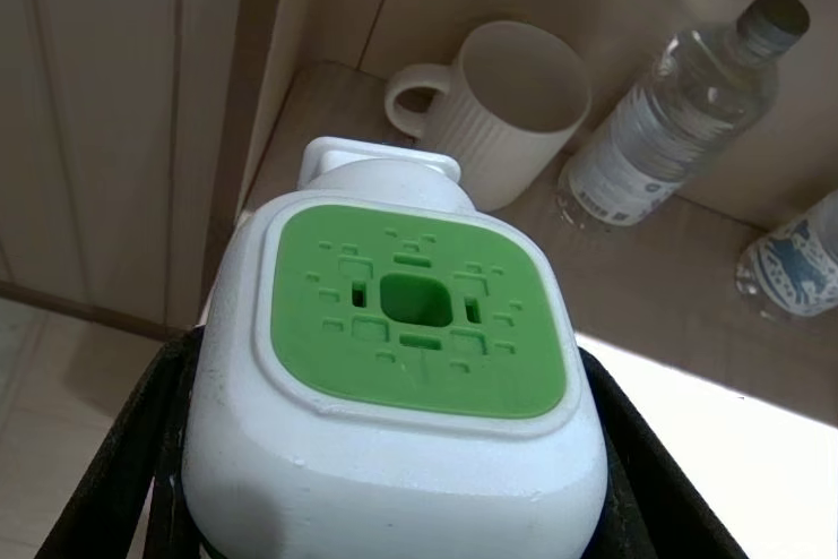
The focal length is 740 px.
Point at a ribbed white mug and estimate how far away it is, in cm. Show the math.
Pixel: (503, 117)
Opposite edges: (455, 59), (553, 156)
Size in the image = √((553 - 455)² + (156 - 59)²) = 138 px
Real size ≈ 8.7 cm
Distance from the camera = focal length · real size / size in the image = 740 · 8.7 / 138 = 46.7 cm
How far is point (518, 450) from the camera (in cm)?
8.6
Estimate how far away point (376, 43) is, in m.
0.522
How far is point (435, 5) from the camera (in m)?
0.481
